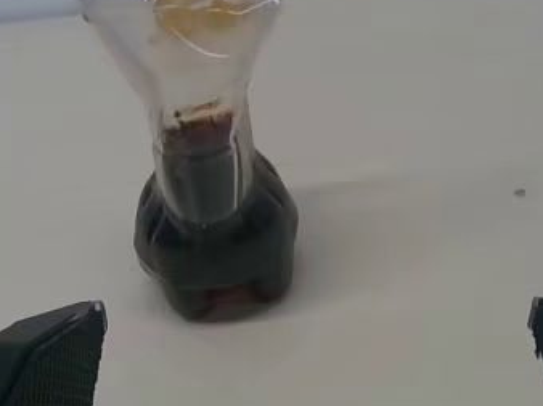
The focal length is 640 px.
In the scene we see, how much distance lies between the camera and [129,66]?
174 millimetres

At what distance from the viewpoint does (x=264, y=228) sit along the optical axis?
0.654 ft

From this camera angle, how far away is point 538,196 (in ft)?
0.828

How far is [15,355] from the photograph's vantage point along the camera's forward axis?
0.073m

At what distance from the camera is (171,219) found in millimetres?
195

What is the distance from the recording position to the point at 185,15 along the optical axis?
159 millimetres

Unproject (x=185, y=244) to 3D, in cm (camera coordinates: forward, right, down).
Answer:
(19.5, -2.6, 1.3)

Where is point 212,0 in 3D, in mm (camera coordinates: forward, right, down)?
(158, -14, -48)

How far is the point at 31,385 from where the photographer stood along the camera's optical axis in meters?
0.071

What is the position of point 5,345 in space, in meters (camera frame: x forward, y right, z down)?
(0.075, -0.032, 0.017)

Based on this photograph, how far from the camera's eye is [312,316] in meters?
0.206

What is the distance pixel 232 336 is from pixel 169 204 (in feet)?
0.154

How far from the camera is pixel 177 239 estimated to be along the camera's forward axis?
0.195m
